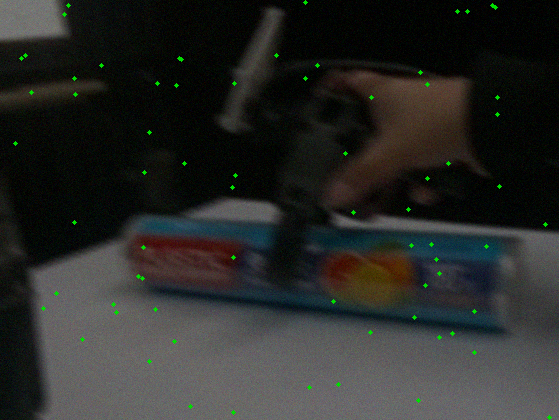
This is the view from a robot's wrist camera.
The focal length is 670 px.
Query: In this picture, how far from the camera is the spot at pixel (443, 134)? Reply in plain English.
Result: I'd estimate 40 cm.
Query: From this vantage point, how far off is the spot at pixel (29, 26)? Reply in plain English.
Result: About 193 cm.
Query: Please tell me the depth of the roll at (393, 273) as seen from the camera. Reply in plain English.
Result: Looks like 43 cm.
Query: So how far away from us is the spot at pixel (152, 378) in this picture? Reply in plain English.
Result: The spot at pixel (152, 378) sits about 41 cm away.
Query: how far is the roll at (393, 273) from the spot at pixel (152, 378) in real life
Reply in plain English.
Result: approx 16 cm
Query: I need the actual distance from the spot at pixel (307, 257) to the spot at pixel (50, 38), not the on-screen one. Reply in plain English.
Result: 174 cm
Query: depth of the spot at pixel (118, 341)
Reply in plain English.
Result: Its depth is about 47 cm.
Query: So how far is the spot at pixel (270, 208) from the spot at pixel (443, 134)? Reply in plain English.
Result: Roughly 41 cm in a straight line.
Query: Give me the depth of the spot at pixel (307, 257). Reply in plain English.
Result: The depth is 46 cm.
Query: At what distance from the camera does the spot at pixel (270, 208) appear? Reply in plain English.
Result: It's 79 cm away.
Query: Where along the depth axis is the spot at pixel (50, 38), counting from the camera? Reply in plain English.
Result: 198 cm, roughly.
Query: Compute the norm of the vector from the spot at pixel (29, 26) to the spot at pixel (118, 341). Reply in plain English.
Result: About 169 cm apart.
